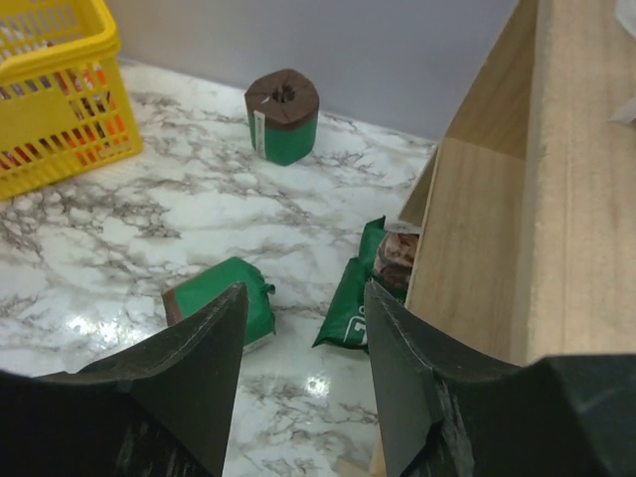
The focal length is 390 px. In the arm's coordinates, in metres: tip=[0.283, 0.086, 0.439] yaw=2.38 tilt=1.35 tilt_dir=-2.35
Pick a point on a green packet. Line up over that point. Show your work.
Green packet: pixel (189, 297)
Spot straight below the gripper: (289, 399)
Offset right in the image ≈ -0.126 m
Offset up in the image ≈ 0.106 m
Image right, in the arm's axes = (cos(yaw), sin(yaw)) = (cos(2.38), sin(2.38)) = (-0.724, 0.690)
Image up, in the arm's axes = (-sin(yaw), cos(yaw)) = (-0.690, -0.724)
Move = offset right * image right + offset up * image up = -0.126 * (-0.724, 0.690) + 0.106 * (-0.690, -0.724) = (0.018, -0.164) m
Target = tip + move = (0.283, 0.086) + (0.018, -0.164) = (0.301, -0.078) m
Distance to move = sqrt(0.018^2 + (-0.164)^2) = 0.165 m
Lined up before moving (within 0.02 m)? 0.165 >= 0.02, so no
